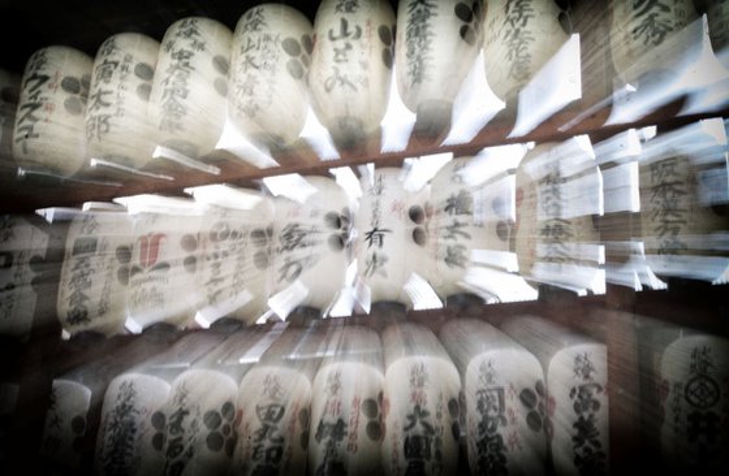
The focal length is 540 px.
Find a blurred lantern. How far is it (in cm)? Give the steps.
Pixel: (192, 86)
Opposite edges: (184, 154), (199, 17)
Span in the image = √((199 − 184)² + (154 − 17)²) = 138 px
Physical span ≈ 43.5 cm
Depth = focal length × physical span / span in the image = 540 × 43.5 / 138 = 170.2 cm
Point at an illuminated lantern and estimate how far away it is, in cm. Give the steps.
Pixel: (271, 73)
Opposite edges: (267, 143), (274, 4)
Span in the image = √((274 − 267)² + (143 − 4)²) = 139 px
Physical span ≈ 42.5 cm
Depth = focal length × physical span / span in the image = 540 × 42.5 / 139 = 165.1 cm
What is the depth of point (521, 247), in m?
1.505
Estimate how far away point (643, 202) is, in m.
1.416
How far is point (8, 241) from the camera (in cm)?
200.4
